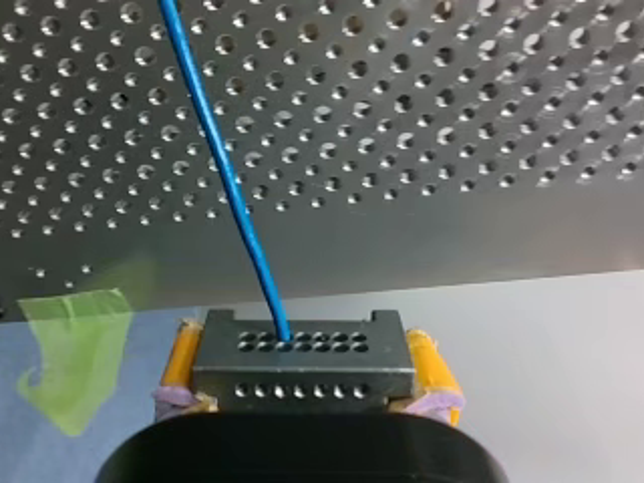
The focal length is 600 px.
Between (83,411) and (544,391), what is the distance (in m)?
0.422

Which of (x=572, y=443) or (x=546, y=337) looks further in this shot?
(x=572, y=443)

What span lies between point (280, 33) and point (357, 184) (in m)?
0.088

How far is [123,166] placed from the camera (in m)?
0.327

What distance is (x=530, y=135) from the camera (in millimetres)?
310

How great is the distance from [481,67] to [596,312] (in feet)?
0.974

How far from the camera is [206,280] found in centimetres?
37.1

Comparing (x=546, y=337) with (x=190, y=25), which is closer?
(x=190, y=25)

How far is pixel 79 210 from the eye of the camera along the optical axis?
1.130 feet

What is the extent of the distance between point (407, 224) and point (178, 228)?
132mm

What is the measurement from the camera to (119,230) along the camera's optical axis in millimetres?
351

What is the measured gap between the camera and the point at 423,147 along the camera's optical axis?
31.6 centimetres

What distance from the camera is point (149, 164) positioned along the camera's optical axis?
32.6 cm

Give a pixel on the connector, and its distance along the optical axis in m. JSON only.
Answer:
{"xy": [300, 349], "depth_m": 0.116}

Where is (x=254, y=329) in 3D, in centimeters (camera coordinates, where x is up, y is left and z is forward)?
(-1.8, 1.4, 12.1)

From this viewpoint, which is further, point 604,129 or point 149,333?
point 149,333

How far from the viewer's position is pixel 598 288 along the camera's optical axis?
48.6cm

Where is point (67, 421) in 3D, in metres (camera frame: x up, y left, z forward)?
(-0.104, 0.147, 0.342)
